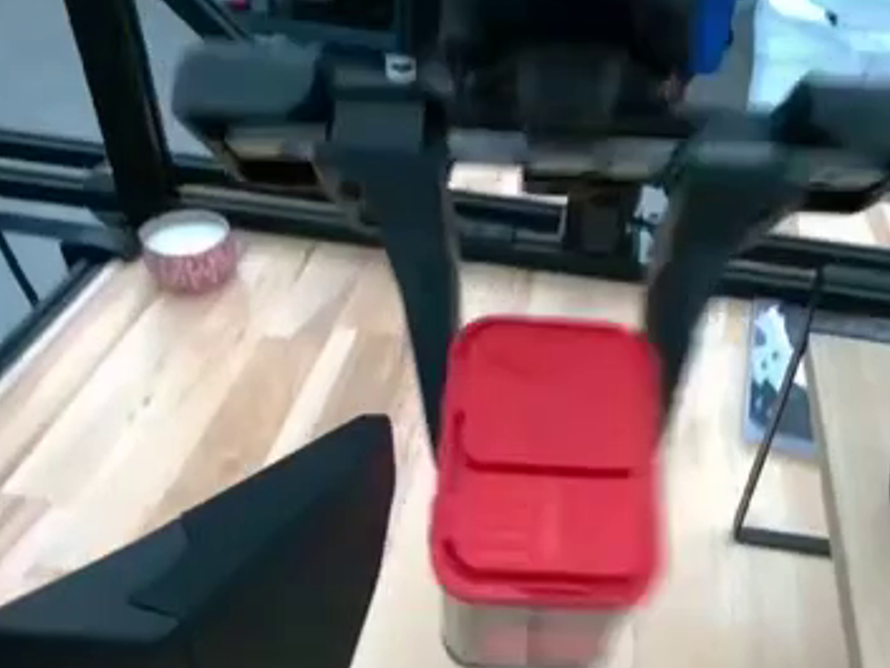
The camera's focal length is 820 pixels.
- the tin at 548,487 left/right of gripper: Left
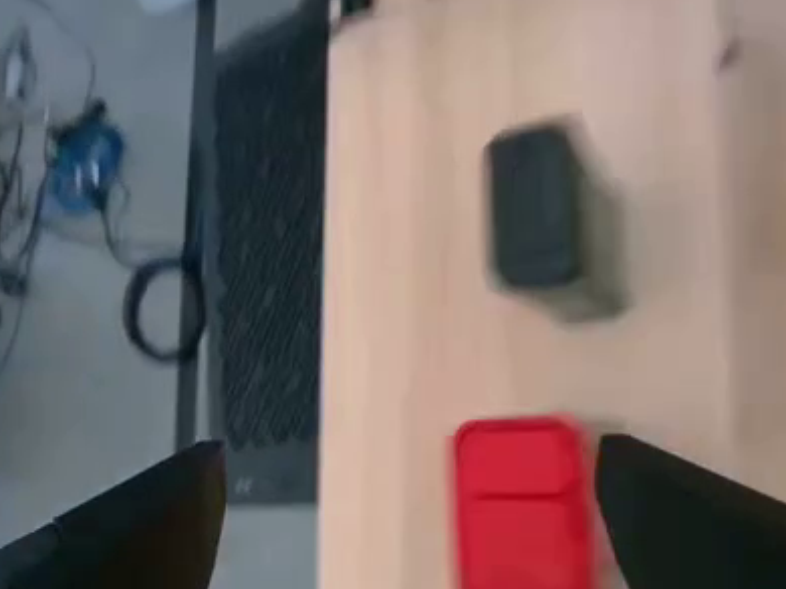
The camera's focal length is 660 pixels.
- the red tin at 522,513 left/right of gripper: Right
